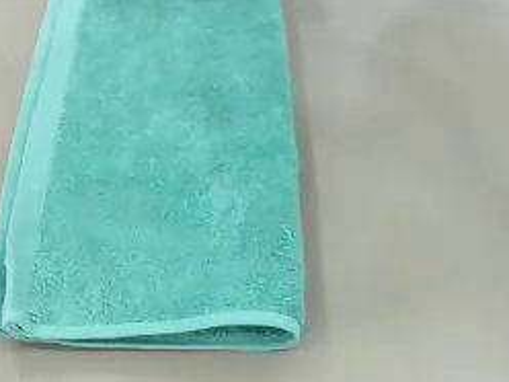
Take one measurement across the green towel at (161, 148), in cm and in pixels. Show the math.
Real size ≈ 17.8 cm
Edge pixels: (11, 148), (294, 148)
Apparent size = 294 − 11 = 283 px
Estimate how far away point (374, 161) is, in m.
0.461
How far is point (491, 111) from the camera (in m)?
0.492
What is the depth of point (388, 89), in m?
0.499
